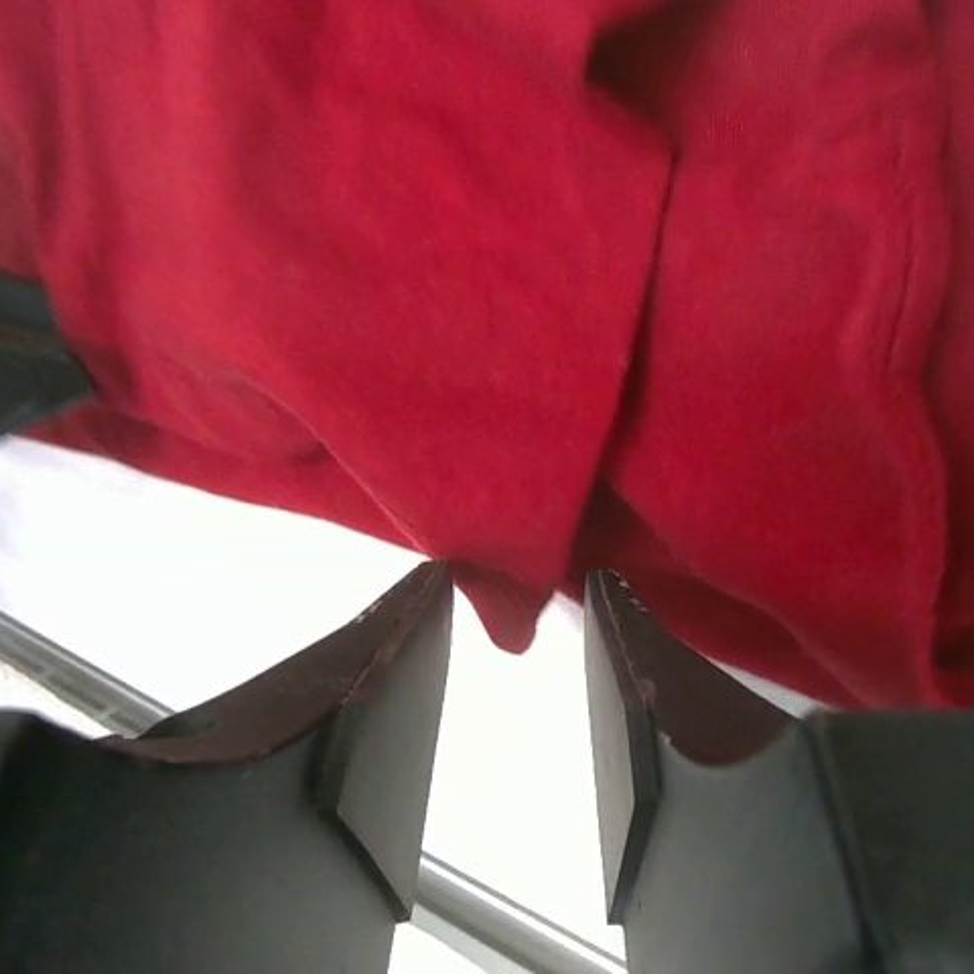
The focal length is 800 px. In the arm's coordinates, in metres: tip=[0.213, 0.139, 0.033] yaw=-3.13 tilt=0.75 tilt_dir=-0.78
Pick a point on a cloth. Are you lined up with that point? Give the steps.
Cloth: pixel (776, 309)
Spot straight below the gripper: (532, 576)
Offset right in the image ≈ 0.039 m
Offset up in the image ≈ 0.054 m
Image right, in the arm's axes = (cos(yaw), sin(yaw)) = (cos(-3.13), sin(-3.13)) = (-1.000, -0.012)
Image up, in the arm's axes = (-sin(yaw), cos(yaw)) = (0.012, -1.000)
Move = offset right × image right + offset up × image up = 0.039 × (-1.000, -0.012) + 0.054 × (0.012, -1.000) = (-0.038, -0.054) m
New position = tip + move = (0.213, 0.139) + (-0.038, -0.054) = (0.175, 0.085) m
Length of the move = √((-0.038)² + (-0.054)²) = 0.066 m
Lined up (within 0.02 m)? 0.066 ≥ 0.02, so no
